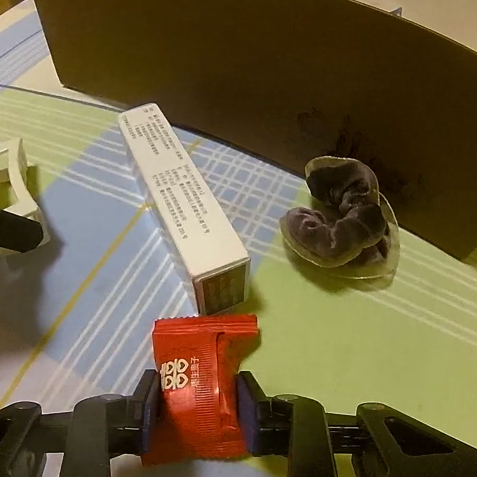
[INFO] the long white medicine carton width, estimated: 1.1 in
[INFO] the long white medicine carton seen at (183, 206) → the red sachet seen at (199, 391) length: 3.3 in
